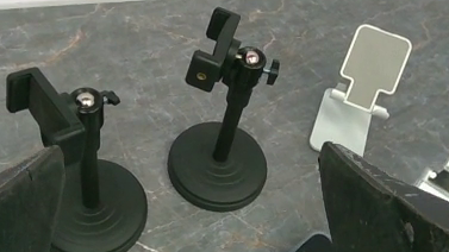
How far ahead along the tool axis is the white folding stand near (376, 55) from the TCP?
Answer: 30.1 centimetres
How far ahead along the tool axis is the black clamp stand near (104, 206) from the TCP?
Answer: 13.1 centimetres
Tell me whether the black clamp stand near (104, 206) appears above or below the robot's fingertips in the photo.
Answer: below
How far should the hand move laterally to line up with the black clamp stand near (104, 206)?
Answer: 9.0 centimetres left
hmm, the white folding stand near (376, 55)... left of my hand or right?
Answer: right
